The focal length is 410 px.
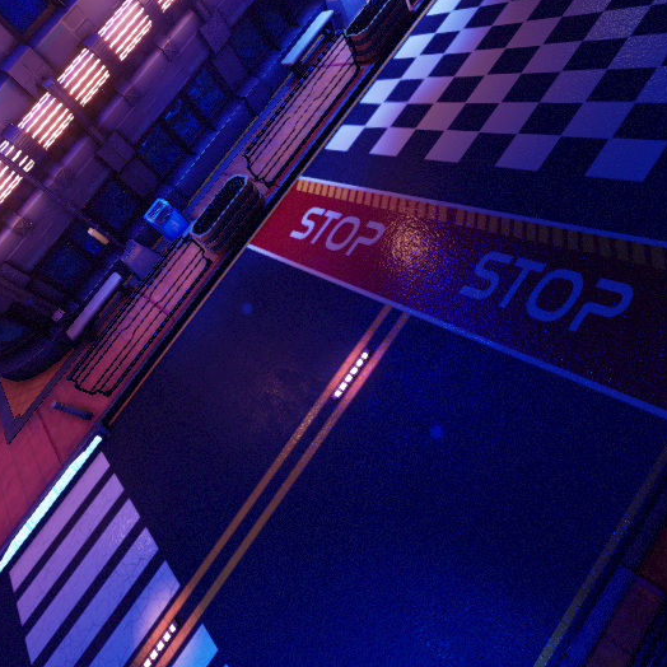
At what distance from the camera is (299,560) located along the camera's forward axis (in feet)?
21.9

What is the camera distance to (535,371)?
21.3 feet

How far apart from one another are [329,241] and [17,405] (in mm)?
12234

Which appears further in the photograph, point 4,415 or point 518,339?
point 4,415

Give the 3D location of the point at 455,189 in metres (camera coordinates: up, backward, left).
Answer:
(3.14, -9.25, -2.67)

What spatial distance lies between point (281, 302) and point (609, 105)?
784 cm

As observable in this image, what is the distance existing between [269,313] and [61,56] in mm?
8941

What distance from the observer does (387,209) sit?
9972 mm

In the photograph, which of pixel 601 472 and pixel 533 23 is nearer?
pixel 601 472

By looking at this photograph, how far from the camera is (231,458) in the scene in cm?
847

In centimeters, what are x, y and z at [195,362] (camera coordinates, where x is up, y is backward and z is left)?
(-78, -1061, 362)

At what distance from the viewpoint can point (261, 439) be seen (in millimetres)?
8342

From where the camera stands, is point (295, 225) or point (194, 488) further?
point (295, 225)

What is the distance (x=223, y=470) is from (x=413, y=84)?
37.5ft

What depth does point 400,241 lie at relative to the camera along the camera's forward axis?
9259mm

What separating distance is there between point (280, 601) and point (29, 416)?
36.6 ft

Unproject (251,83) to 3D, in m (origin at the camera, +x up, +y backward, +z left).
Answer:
(8.79, -15.06, 2.92)

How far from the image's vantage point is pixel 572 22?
10108mm

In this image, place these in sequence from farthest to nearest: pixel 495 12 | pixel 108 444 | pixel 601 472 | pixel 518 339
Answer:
pixel 495 12 > pixel 108 444 > pixel 518 339 > pixel 601 472

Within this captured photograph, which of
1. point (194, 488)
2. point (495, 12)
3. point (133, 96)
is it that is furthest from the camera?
point (133, 96)

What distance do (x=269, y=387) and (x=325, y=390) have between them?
1465 millimetres

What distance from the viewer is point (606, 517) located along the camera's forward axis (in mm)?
5133

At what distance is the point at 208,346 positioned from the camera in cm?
1067
